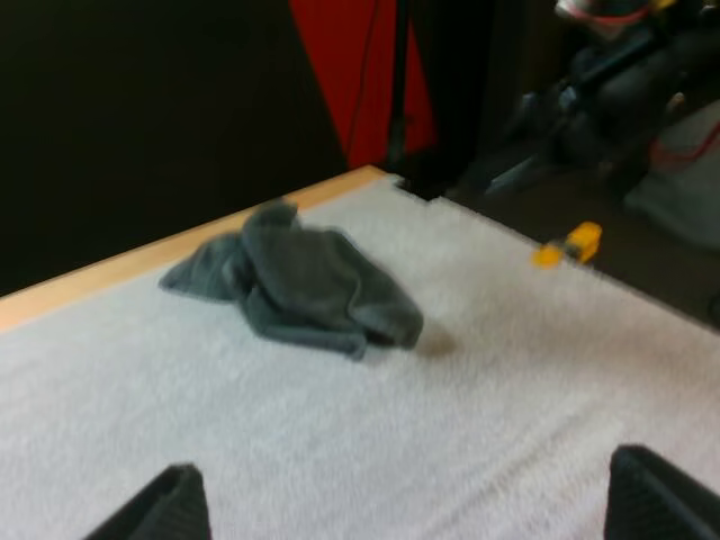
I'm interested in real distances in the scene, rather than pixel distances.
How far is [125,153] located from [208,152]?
16.0cm

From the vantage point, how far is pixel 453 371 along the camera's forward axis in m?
0.658

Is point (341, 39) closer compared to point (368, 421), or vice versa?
point (368, 421)

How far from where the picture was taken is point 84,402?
0.607 meters

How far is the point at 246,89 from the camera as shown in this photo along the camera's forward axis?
1.296 m

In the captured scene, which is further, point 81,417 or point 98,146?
point 98,146

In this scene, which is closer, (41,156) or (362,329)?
(362,329)

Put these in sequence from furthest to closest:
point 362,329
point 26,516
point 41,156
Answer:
point 41,156
point 362,329
point 26,516

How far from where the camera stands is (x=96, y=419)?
0.588m

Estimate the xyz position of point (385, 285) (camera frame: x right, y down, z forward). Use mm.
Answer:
(11, 3, 744)

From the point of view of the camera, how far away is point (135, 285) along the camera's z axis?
2.537ft

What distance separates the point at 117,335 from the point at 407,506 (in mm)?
352

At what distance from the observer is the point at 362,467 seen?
0.547m

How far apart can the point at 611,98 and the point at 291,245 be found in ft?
1.227

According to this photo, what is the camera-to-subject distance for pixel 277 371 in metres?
0.650

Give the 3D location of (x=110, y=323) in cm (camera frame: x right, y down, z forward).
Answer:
(-27.2, 4.2, 71.0)

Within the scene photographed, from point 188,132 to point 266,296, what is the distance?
67.7cm

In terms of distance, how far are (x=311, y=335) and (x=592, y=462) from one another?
279mm

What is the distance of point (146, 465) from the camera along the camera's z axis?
544 mm

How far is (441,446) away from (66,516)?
0.947 feet

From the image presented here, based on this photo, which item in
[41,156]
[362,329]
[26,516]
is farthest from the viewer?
[41,156]

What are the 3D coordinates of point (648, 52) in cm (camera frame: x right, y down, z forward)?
(16.5, -13.9, 41.7)

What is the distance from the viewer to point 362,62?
1444mm
